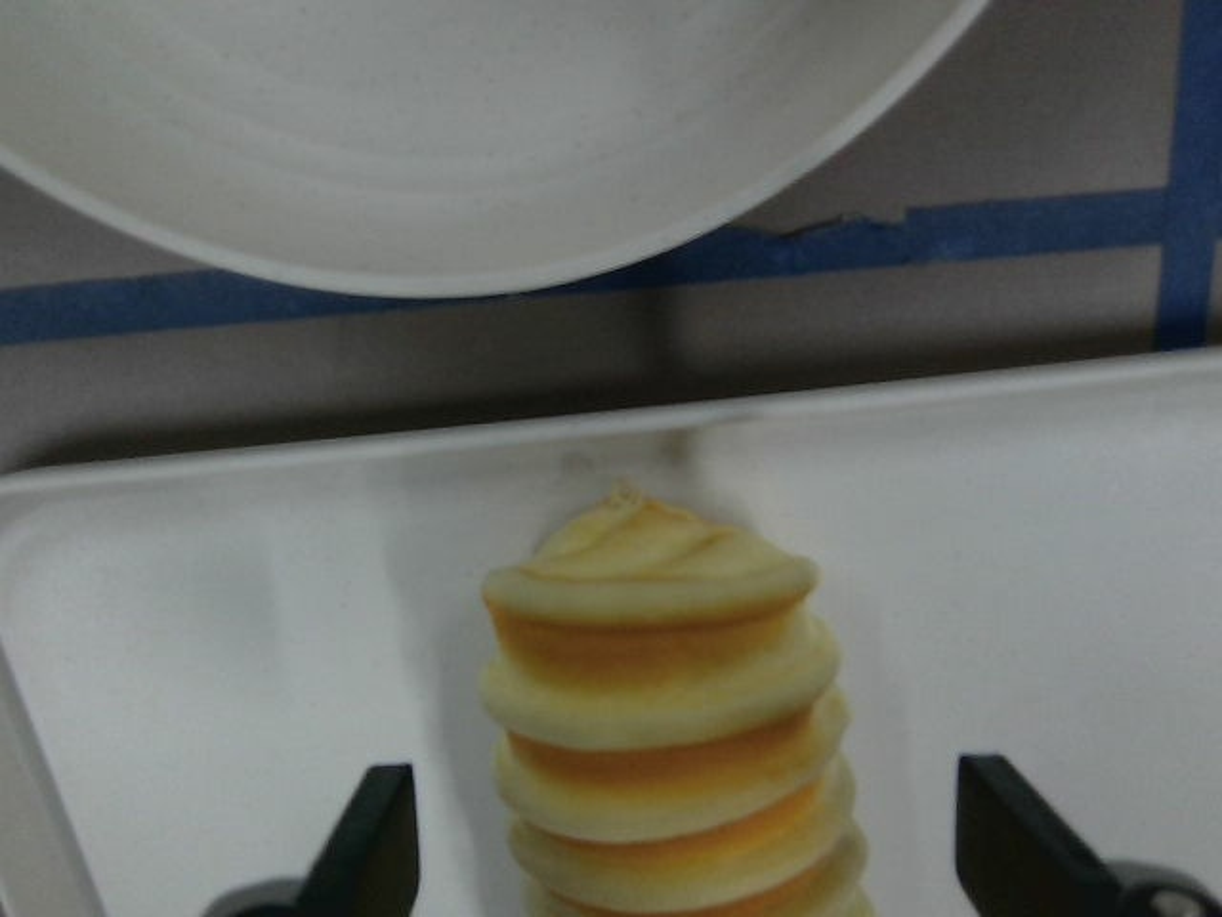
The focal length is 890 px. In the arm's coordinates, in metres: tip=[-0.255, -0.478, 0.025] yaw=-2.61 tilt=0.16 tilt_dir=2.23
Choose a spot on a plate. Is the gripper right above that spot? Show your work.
Plate: pixel (392, 148)
Going straight down, the gripper lands at: (680, 778)
Offset right in the picture ≈ -0.045 m
Offset up in the picture ≈ 0.109 m
Picture right, in the arm's axes = (cos(yaw), sin(yaw)) = (cos(-2.61), sin(-2.61)) = (-0.862, -0.507)
Picture up, in the arm's axes = (-sin(yaw), cos(yaw)) = (0.507, -0.862)
Move = offset right × picture right + offset up × picture up = -0.045 × (-0.862, -0.507) + 0.109 × (0.507, -0.862) = (0.094, -0.071) m
New position = tip + move = (-0.255, -0.478) + (0.094, -0.071) = (-0.161, -0.549) m
Distance to move = √(0.094² + (-0.071)²) = 0.118 m
Lined up (within 0.02 m)? 0.118 ≥ 0.02, so no
